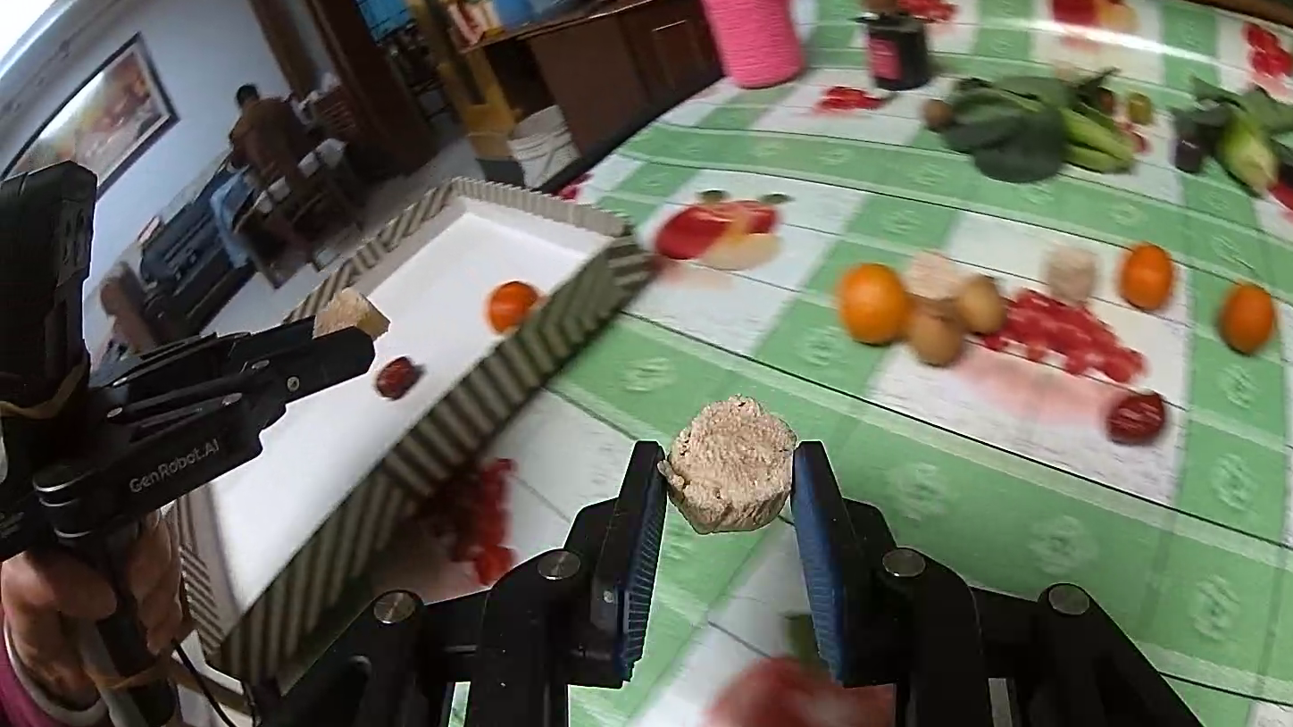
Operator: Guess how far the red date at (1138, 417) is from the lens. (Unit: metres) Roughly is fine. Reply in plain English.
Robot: The red date at (1138, 417) sits 0.16 metres from the camera.
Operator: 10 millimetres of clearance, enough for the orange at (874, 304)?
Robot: no
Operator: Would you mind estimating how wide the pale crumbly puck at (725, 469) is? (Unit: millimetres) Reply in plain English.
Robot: The pale crumbly puck at (725, 469) is approximately 27 millimetres in width.
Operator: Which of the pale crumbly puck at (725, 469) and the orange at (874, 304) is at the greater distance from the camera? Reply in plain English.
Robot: In terms of distance to the camera, between the pale crumbly puck at (725, 469) and the orange at (874, 304) the larger belongs to the orange.
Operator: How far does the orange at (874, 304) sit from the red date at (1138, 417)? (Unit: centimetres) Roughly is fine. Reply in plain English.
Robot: Straight-line distance, the red date at (1138, 417) to the orange at (874, 304): 12 centimetres.
